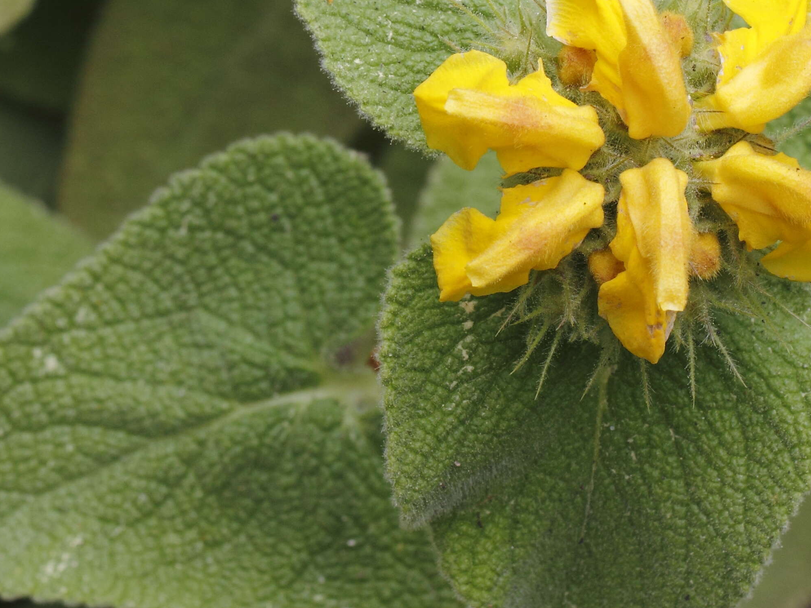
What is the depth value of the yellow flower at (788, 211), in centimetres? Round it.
Approx. 25 centimetres
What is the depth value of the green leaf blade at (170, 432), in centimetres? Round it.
Approx. 31 centimetres
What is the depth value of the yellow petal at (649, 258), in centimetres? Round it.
Approx. 24 centimetres
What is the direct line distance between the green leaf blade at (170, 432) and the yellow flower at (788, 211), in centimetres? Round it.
Approx. 11 centimetres
